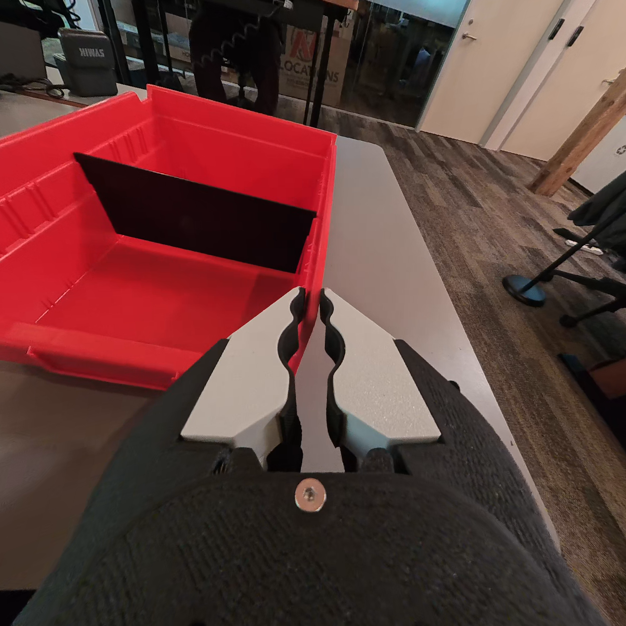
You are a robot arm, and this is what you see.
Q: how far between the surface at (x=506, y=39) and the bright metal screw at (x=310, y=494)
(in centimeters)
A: 456.2
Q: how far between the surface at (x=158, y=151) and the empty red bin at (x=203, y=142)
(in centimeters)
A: 5.1
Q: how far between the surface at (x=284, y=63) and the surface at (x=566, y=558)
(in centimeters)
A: 433.1
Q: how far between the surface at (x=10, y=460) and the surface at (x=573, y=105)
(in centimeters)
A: 530.3
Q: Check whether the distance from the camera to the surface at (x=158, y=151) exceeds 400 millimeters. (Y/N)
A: N
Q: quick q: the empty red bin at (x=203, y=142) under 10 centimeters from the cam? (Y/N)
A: N
